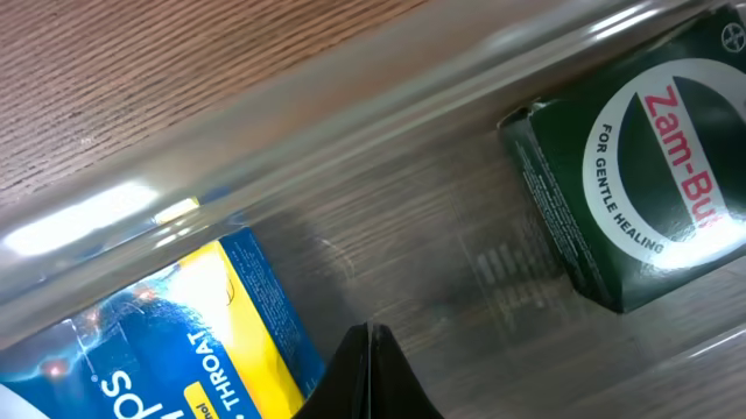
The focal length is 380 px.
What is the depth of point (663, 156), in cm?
9.8
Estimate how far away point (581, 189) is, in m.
0.100
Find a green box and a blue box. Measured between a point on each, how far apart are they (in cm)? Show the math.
Green box: pixel (641, 163), depth ≈ 9.8 cm
Blue box: pixel (163, 338), depth ≈ 9.7 cm
Gap across the image ≈ 13.2 cm
Depth gap = 9.8 - 9.7 = 0.1 cm
Straight-line distance = sqrt(gap across the image^2 + depth gap^2) = sqrt(13.2^2 + 0.1^2) = 13.2 cm
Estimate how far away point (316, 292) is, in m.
0.129
